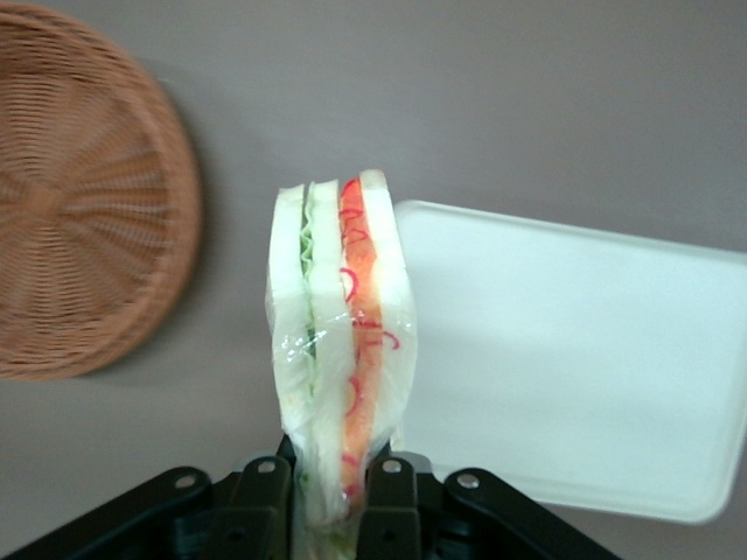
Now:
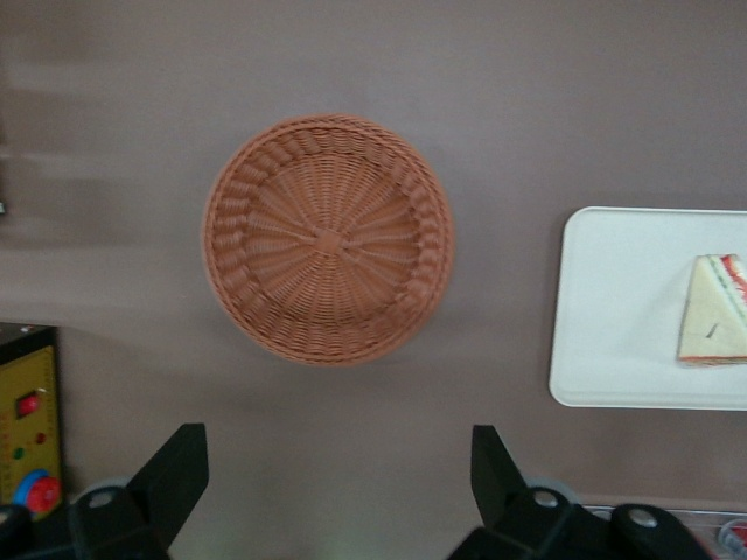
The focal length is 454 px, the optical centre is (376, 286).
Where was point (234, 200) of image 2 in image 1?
out of view
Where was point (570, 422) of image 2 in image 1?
hidden
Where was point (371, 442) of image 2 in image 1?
[98, 492]
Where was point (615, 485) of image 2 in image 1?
out of view
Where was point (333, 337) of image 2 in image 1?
[32, 338]
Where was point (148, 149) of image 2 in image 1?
out of view
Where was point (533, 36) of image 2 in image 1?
out of view
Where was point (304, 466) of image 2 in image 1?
out of view
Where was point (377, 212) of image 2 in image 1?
[110, 167]
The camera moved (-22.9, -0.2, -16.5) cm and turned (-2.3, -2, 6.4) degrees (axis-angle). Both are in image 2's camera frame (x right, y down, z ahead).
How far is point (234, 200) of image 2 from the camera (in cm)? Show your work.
Same point in image 1: out of view, so can't triangulate
Estimated depth ≈ 53.6 cm
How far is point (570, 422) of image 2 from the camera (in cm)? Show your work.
Same point in image 1: hidden, so can't triangulate
Estimated depth ≈ 61.8 cm
